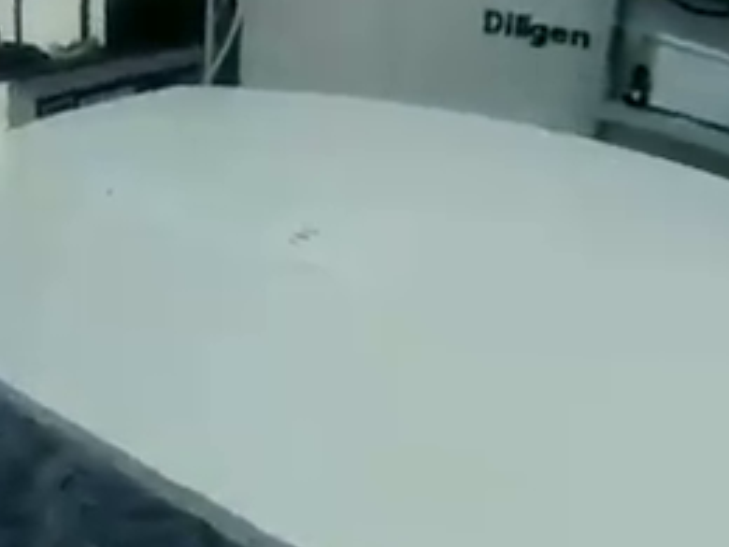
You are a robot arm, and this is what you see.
[request] The surface at 413,385 is how far from the camera?
[reply] It's about 232 mm away.
[request] Less than 600 mm from the camera: is that where the surface at 74,259 is?
[reply] Yes.
[request] camera to the surface at 175,231 distance pls
[reply] Close to 380 mm.
